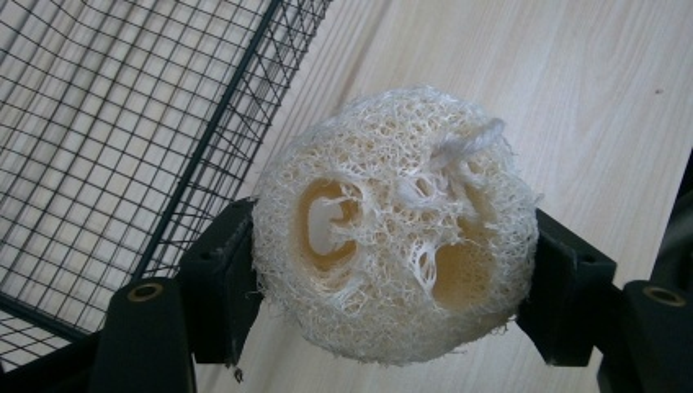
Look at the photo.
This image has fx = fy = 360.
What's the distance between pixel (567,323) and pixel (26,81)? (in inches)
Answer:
12.2
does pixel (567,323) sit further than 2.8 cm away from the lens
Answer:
yes
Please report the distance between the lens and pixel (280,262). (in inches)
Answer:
3.1
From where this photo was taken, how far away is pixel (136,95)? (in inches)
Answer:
8.9
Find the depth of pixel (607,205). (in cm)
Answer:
22.2
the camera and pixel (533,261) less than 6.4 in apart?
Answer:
yes
